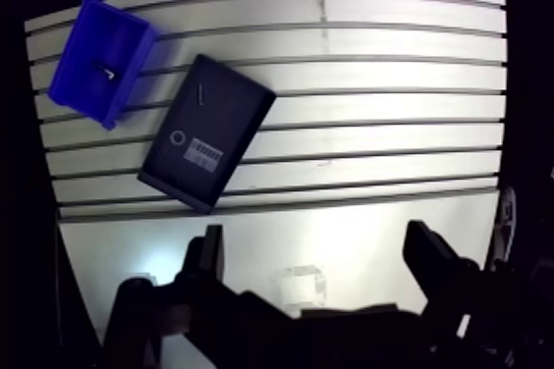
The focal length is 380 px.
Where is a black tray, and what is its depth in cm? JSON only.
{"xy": [207, 132], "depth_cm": 55.4}
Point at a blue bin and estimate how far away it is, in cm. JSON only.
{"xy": [100, 61], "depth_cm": 51.8}
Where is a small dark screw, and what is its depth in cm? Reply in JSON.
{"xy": [200, 96], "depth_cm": 53.3}
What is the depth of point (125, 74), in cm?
45.6
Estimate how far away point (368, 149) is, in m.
0.57
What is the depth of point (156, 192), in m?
0.59
